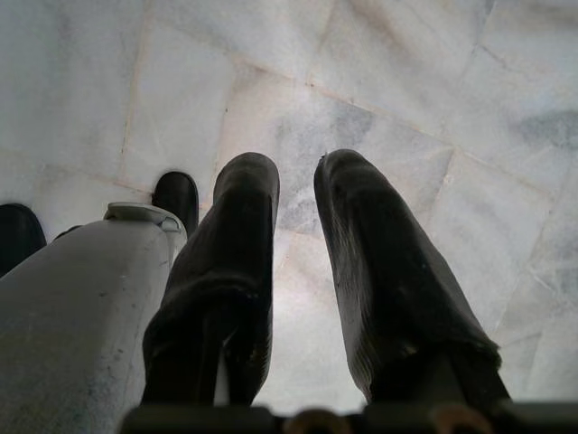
Operator: Looking at this photo, what's the depth of the pale tiled floor @ [434, 109], in centimetres? Number only.
Robot: 68.9
Operator: Looking at this photo, what's the depth of pixel [144, 26], in centimetres? Number only.
Robot: 57.8
Operator: Looking at this photo, what's the depth of pixel [550, 375], in centimetres? Number only.
Robot: 84.8
Operator: Looking at this photo, what's the depth of pixel [420, 92], in centimetres? Number only.
Robot: 67.9
Operator: Looking at this photo, what's the depth of pixel [103, 295], in centimetres? Number only.
Robot: 14.4
